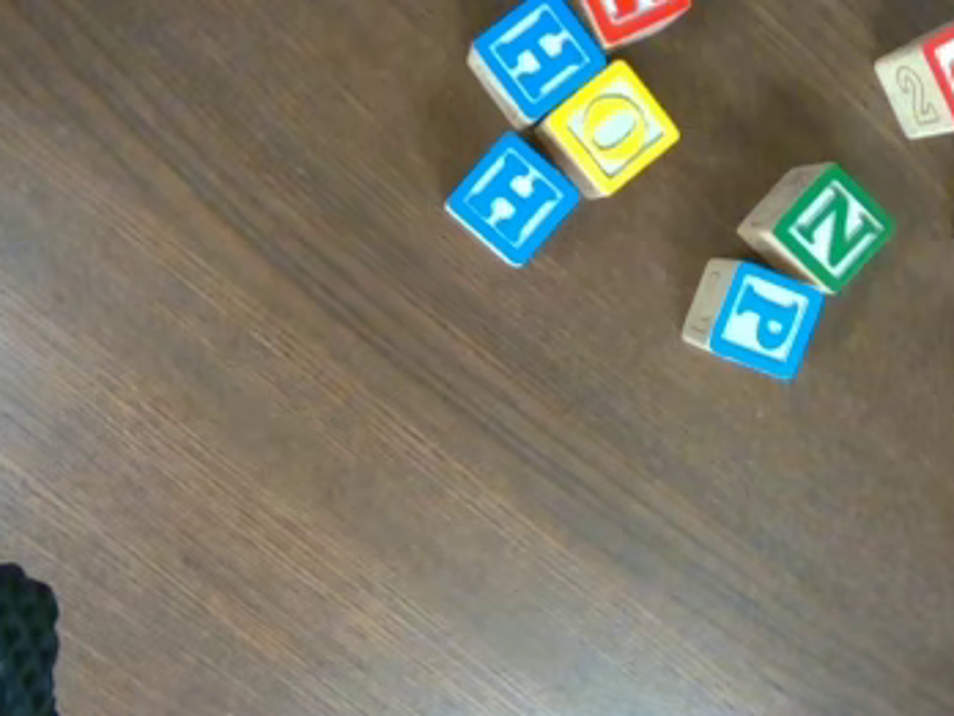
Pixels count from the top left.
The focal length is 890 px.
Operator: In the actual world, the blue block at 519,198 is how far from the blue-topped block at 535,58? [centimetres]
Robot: About 4.2 cm.
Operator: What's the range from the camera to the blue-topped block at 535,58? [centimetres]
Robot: About 26.9 cm.
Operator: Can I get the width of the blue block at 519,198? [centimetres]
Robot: About 3.0 cm.
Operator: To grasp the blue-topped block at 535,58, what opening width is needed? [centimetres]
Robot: About 3.4 cm.
